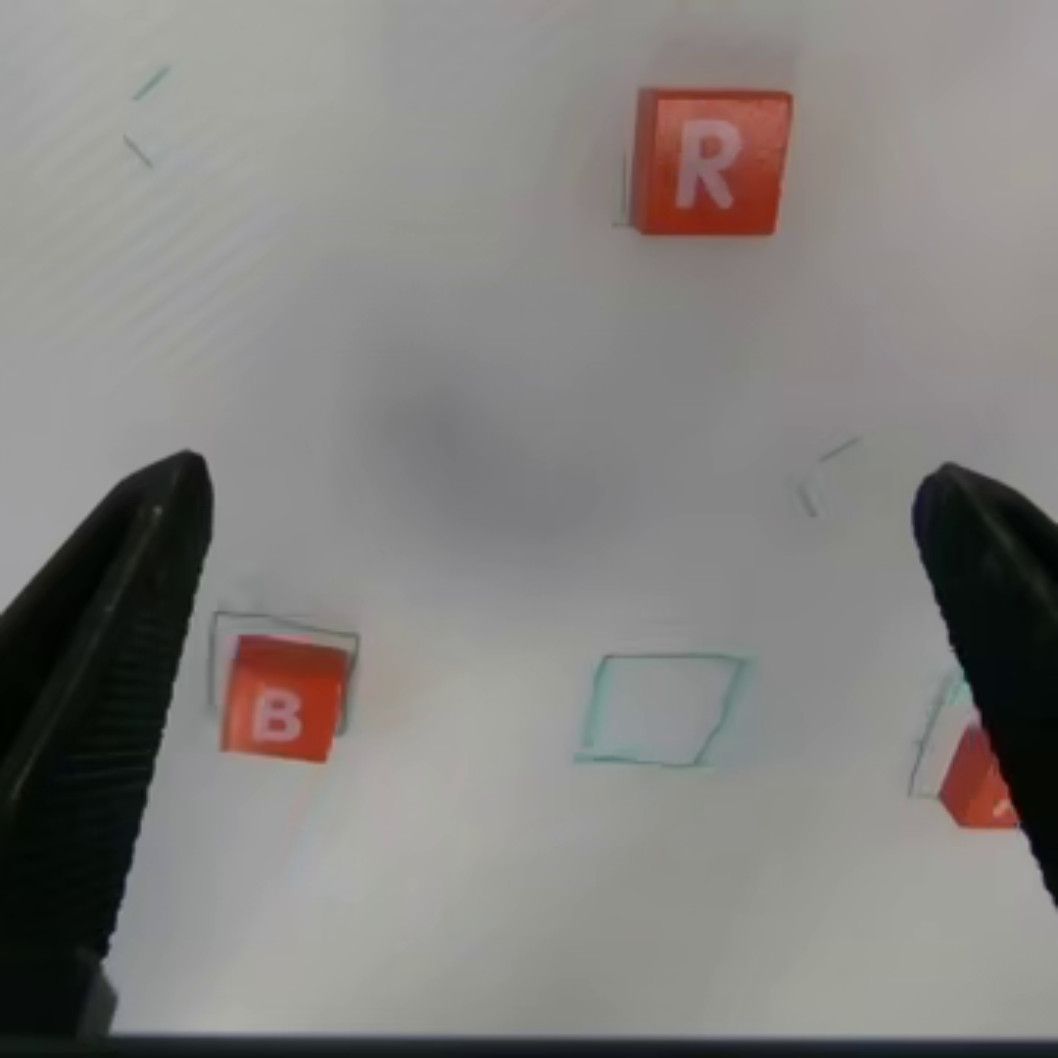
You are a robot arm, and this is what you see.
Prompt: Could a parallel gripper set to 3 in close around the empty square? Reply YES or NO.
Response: YES.

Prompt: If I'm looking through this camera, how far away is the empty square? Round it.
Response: About 11 in.

